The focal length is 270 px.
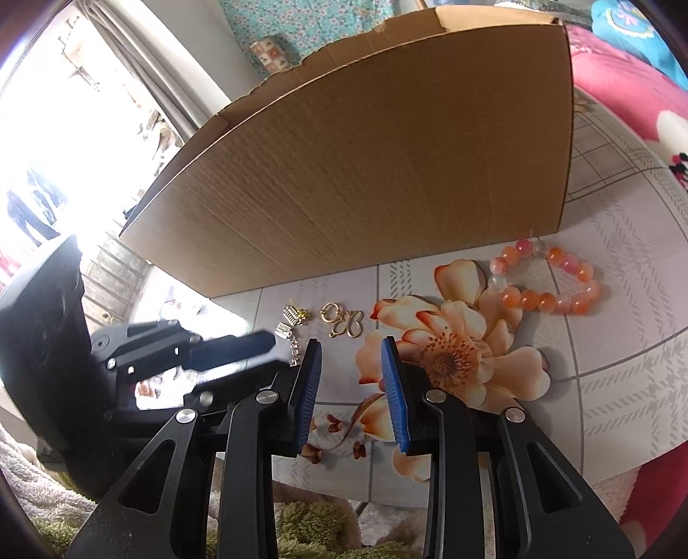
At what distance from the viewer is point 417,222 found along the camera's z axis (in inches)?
4.88

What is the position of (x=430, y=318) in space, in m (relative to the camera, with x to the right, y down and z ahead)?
(0.041, 0.018, 0.131)

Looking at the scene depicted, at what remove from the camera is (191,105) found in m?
1.265

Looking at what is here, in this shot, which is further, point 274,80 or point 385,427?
point 274,80

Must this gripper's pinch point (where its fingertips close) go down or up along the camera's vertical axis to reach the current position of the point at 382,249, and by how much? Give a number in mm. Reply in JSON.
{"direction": "up", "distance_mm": 55}

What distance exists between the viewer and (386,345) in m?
0.112

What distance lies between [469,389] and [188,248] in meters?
0.189

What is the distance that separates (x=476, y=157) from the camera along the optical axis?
3.38 inches

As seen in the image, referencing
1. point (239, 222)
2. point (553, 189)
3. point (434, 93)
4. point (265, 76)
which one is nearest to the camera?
point (434, 93)

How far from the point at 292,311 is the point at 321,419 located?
77 mm

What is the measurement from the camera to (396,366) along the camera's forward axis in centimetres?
9.6

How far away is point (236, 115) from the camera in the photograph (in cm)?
26.5

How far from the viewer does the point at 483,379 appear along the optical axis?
104mm

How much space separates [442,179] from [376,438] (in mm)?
121

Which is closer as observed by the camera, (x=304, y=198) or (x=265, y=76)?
(x=304, y=198)

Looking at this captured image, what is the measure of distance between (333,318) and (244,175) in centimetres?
9.7

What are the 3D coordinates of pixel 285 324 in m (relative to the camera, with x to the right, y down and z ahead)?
(-0.045, 0.028, 0.176)

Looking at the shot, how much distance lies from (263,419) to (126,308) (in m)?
2.679

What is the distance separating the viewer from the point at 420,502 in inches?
3.36

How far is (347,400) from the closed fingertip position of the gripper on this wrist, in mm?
25

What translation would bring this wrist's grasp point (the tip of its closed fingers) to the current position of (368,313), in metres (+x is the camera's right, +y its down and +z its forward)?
(0.008, -0.019, 0.021)

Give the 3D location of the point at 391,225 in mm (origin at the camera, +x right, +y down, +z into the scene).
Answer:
(20, -29, 128)

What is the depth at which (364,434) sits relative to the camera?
0.379ft

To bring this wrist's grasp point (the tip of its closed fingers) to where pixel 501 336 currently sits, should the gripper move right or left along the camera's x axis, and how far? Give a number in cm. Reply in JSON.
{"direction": "right", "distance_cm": 7.0}

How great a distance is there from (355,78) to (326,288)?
131mm

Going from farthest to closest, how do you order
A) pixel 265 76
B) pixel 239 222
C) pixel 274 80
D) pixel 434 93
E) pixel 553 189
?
1. pixel 265 76
2. pixel 274 80
3. pixel 239 222
4. pixel 553 189
5. pixel 434 93

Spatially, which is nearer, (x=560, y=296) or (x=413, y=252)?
(x=560, y=296)
